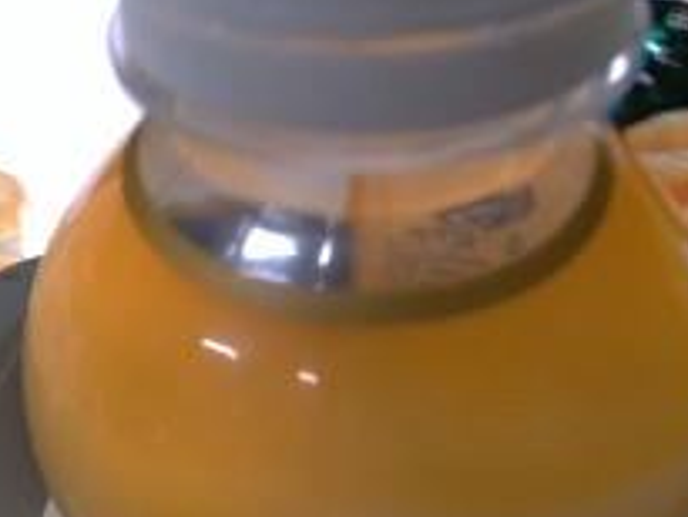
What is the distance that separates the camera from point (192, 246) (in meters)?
0.061

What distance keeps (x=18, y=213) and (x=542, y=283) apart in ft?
0.801

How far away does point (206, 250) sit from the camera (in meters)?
0.061

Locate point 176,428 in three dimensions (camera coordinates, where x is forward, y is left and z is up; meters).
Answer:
(0.059, 0.014, -0.014)

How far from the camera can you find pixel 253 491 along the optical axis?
0.058 metres

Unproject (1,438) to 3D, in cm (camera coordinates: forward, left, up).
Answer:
(7.1, 3.5, -1.9)

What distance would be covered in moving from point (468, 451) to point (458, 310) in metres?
0.011

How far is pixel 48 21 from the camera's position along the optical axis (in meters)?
0.391

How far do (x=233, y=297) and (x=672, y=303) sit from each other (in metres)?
0.040

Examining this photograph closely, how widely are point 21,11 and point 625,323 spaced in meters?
0.423

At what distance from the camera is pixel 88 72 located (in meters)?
0.351

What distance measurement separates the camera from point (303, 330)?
5.9cm

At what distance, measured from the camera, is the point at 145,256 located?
0.204 ft

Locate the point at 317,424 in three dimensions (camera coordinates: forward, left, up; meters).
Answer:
(0.058, 0.002, -0.013)

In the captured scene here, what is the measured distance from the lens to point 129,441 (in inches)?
2.39

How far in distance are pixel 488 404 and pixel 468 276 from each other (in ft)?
0.033

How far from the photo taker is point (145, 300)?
0.062 m

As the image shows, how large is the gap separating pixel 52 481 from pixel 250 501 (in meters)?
0.024
